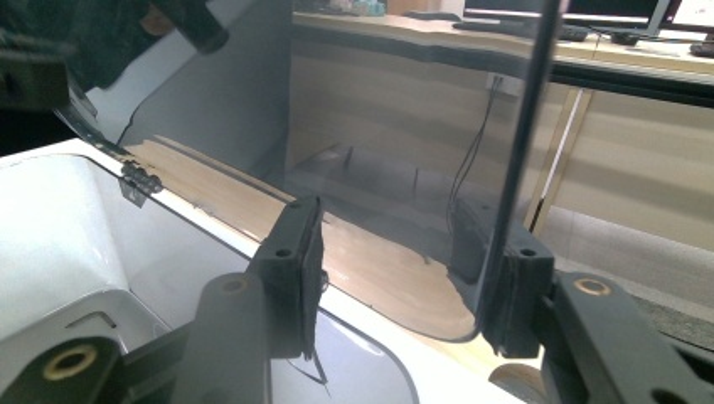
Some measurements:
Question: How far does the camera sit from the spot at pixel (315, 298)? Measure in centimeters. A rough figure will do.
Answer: 9 centimeters.

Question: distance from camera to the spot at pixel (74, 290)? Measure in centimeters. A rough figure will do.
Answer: 23 centimeters.

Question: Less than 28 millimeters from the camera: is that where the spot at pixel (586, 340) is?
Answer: No.

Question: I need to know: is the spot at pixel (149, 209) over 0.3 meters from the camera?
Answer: No.

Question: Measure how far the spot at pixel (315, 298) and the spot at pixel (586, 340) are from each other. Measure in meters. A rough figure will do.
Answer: 0.06 meters.

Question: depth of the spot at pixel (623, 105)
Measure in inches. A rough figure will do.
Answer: 40 inches.

